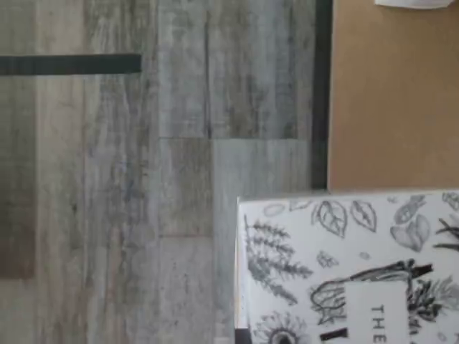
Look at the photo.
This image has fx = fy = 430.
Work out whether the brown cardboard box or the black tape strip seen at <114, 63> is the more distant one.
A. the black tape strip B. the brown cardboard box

A

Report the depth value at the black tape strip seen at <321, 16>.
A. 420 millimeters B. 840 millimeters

A

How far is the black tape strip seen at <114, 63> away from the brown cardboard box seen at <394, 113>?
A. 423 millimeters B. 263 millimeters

B

